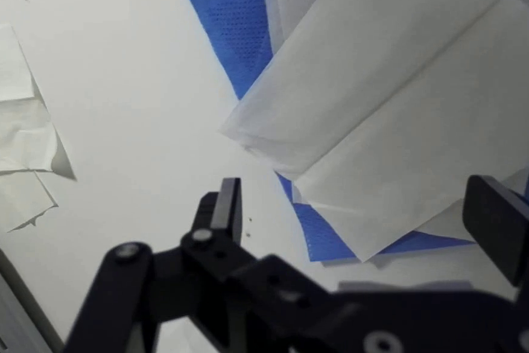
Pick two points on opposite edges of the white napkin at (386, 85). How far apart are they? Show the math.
Actual size ≈ 15.2 cm
Edges: (303, 17), (501, 178)
Apparent size = √((501 - 303)² + (178 - 17)²) = 255 px
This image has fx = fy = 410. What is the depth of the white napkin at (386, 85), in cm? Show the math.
Depth = focal length · actual size / apparent size = 410 · 15.2 / 255 = 24.4 cm
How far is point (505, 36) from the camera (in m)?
0.21
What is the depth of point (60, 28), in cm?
37.3
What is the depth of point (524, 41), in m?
0.21
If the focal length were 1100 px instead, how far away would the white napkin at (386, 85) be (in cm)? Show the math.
Depth = focal length · actual size / apparent size = 1100 · 15.2 / 255 = 65.6 cm
